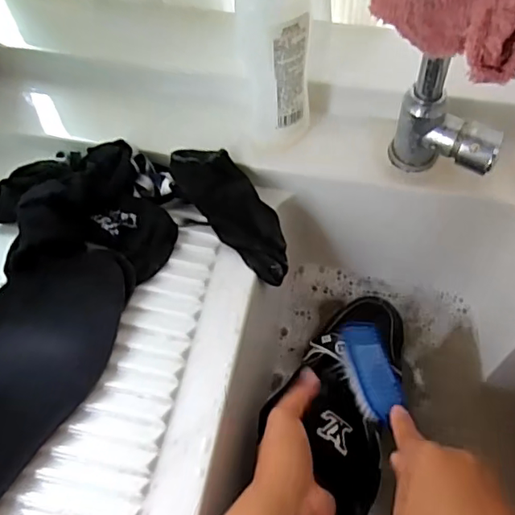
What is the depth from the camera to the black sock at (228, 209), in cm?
50.3
